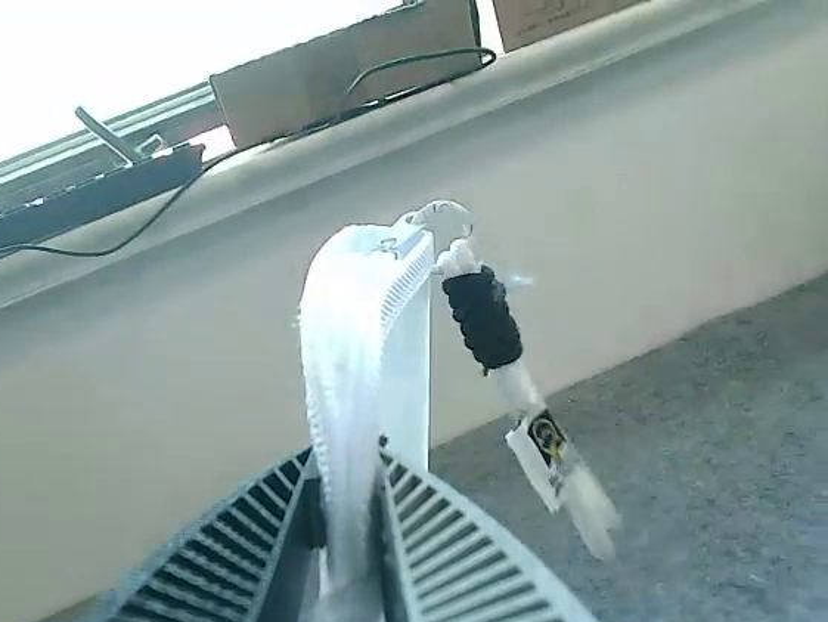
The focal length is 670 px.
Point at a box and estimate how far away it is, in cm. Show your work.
Pixel: (291, 89)
Endpoints: (223, 113), (472, 25)
Apparent span = √((472 - 223)² + (113 - 25)²) = 264 px
Physical span ≈ 18.5 cm
Distance = focal length · physical span / apparent span = 670 · 18.5 / 264 = 47.0 cm
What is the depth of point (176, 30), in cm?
74.9
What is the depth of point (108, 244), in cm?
43.3
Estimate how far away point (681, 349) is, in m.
0.616
